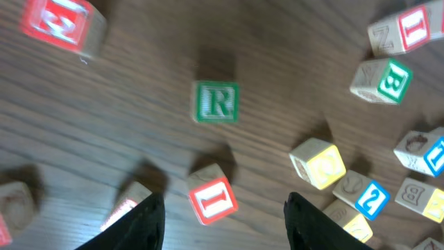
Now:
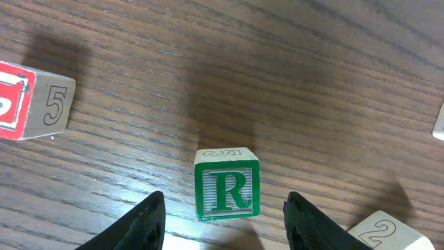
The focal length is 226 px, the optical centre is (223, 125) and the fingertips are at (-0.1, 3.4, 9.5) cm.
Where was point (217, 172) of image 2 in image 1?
[212, 89]
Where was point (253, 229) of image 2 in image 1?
[227, 144]
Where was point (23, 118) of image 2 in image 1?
[83, 38]
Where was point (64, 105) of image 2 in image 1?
[98, 35]
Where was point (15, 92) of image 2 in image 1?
[79, 19]
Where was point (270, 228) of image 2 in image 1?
[240, 145]
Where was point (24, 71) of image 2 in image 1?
[86, 4]
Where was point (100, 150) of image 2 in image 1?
[123, 76]
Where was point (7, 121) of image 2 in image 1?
[73, 38]
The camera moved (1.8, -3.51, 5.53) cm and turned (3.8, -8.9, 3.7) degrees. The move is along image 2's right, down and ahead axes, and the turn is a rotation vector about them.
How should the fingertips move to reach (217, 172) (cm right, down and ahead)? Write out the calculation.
Same point in image 1: (212, 89)
Lens distortion: small
With the camera's turn undone = (212, 89) rotated by (-3.8, 8.9, -3.7) degrees = (245, 104)
Shift in y = 104 − 172 = -68 px
Pixels from centre = 104 − 125 = -21 px
Depth = (focal length × move down − pixels from centre × move ahead) / shift = (226 × (-3.51) − (-21) × 5.53) / (-68) = (-793.26 − (-116.13)) / (-68) = -677.13 / (-68) = 10.0 cm
Right of the camera = (x − centre x) × depth / focal length = (217 − 223) × 10.0 / 226 = -0.3 cm
Down from the camera = (y − centre y) × depth / focal length = (172 − 125) × 10.0 / 226 = 2.1 cm
Offset = (right, down, depth) − fingertips = (-0.3, 2.1, 10.0) − (-0.1, 3.4, 9.5) = (-0.2, -1.3, 0.5) cm
Would closing now pinch that exact spot? maybe
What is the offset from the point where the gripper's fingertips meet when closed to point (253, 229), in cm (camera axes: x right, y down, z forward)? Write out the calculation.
Same point in image 1: (227, 144)
Lens distortion: small
With the camera's turn undone = (227, 144) rotated by (-3.8, 8.9, -3.7) degrees = (264, 158)
Shift in y = 158 − 229 = -71 px
Pixels from centre = 158 − 125 = 33 px
Depth = (focal length × move down − pixels from centre × move ahead) / shift = (226 × (-3.51) − 33 × 5.53) / (-71) = (-793.26 − 182.49) / (-71) = -975.75 / (-71) = 13.7 cm
Right of the camera = (x − centre x) × depth / focal length = (253 − 223) × 13.7 / 226 = 1.8 cm
Down from the camera = (y − centre y) × depth / focal length = (229 − 125) × 13.7 / 226 = 6.3 cm
Offset = (right, down, depth) − fingertips = (1.8, 6.3, 13.7) − (-0.1, 3.4, 9.5) = (1.9, 2.9, 4.2) cm
Would closing now pinch that exact spot? no
